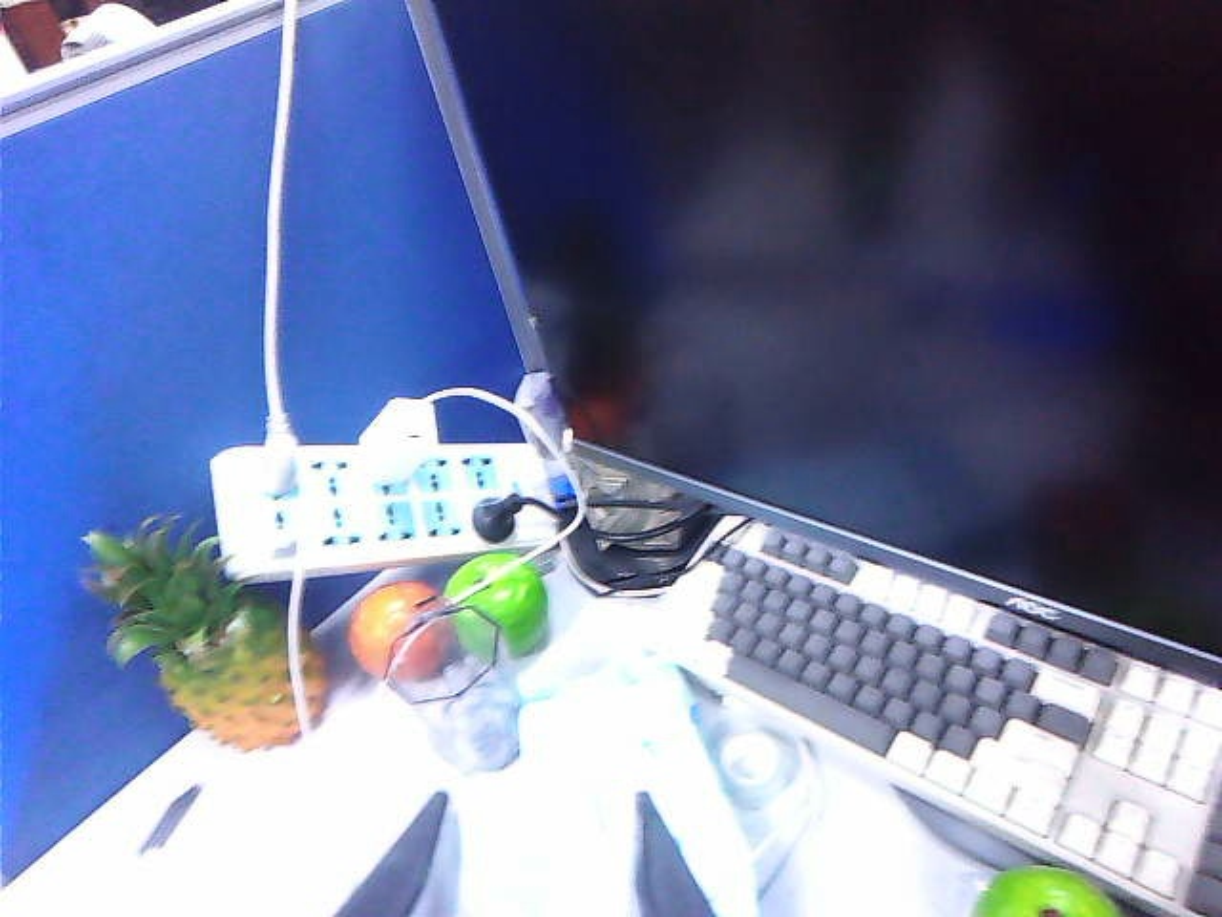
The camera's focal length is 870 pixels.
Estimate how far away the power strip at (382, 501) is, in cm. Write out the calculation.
Physical size ≈ 27.1 cm
Edges: (217, 516), (548, 487)
Apparent size = √((548 − 217)² + (516 − 487)²) = 332 px
Distance = focal length × physical size / apparent size = 870 × 27.1 / 332 = 71.0 cm
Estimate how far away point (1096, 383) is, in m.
0.330
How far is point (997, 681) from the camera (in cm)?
54.3
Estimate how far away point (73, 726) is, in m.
0.617
